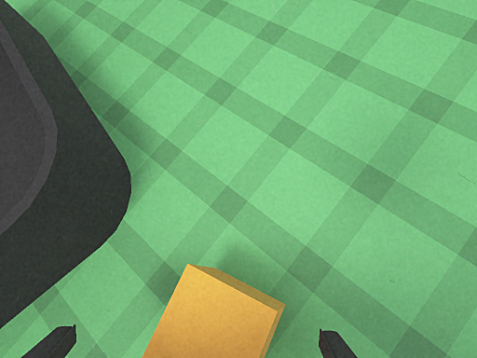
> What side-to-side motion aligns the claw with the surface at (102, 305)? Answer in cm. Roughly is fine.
Left: 6 cm.
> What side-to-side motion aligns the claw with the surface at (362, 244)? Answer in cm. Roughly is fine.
Right: 8 cm.
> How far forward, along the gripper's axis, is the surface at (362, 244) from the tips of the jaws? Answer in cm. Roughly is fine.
About 4 cm.
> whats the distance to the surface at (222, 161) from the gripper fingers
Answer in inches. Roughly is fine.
About 4 in.
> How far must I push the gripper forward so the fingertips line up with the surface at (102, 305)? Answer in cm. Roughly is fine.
About 5 cm.
